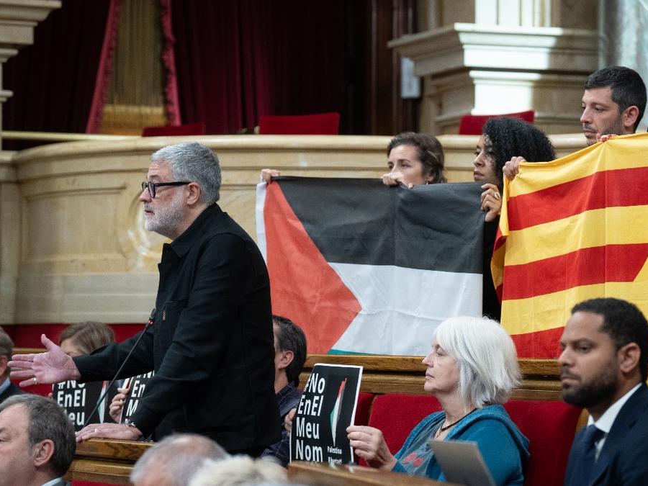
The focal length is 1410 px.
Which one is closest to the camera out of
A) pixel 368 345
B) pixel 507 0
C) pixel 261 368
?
pixel 261 368

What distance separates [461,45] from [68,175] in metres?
2.78

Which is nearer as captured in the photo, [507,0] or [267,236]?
[267,236]

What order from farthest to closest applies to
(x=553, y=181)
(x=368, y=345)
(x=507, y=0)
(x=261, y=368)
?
(x=507, y=0), (x=368, y=345), (x=553, y=181), (x=261, y=368)

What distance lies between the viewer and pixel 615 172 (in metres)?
4.36

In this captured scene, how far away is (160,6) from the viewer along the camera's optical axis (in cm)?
1214

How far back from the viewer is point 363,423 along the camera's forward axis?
4479mm

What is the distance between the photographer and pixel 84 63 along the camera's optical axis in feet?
38.8

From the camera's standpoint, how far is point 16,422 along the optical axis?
389 cm

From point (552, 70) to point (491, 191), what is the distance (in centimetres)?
474

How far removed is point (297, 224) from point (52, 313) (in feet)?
9.35

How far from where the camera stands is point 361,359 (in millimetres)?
4713

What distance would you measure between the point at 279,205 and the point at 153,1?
6.67m

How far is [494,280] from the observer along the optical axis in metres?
5.10

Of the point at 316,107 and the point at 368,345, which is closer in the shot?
the point at 368,345

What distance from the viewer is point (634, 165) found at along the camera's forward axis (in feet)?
14.1

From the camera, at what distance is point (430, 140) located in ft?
18.4

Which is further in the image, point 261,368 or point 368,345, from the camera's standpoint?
point 368,345

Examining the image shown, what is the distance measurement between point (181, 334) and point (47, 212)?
4857 millimetres

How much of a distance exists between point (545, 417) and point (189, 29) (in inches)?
353

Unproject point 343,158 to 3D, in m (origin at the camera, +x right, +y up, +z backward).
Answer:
(0.11, 0.46, -7.67)

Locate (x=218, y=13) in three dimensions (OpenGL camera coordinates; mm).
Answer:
(-912, 1987, -12216)

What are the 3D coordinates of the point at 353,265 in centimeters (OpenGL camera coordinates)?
(12, -9, -566)
